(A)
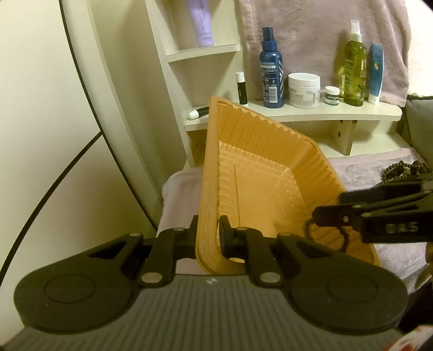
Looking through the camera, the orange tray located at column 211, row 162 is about 0.16 m away.
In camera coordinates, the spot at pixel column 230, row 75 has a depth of 0.38 m.
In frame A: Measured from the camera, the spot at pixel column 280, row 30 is 0.29 m away.
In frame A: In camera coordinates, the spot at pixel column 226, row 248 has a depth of 0.10 m.
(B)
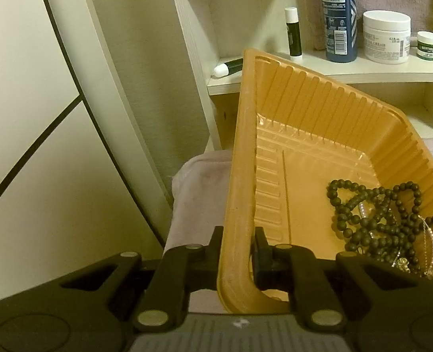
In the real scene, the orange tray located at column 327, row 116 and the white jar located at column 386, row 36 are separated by 0.13 m, point to point.
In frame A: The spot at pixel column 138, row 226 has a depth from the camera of 0.57 m.
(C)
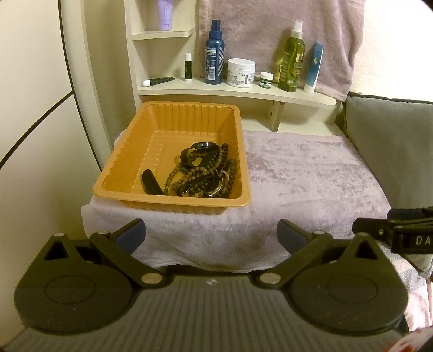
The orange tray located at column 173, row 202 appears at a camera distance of 0.24 m.
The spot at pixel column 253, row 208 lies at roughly 0.31 m from the camera.
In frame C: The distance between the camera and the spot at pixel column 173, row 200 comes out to 0.24 m.
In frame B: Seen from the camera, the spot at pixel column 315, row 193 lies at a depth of 0.25 m.
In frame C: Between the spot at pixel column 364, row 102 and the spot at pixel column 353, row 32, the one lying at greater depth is the spot at pixel column 364, row 102.
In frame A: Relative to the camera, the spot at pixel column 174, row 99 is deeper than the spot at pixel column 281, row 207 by 0.06 m.
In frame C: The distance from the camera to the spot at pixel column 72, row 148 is 0.47 m.
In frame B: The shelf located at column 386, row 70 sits 0.29 m from the camera.
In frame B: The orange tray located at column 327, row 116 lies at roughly 0.31 m from the camera.
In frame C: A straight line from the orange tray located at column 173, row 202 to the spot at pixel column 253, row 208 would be 0.13 m long.
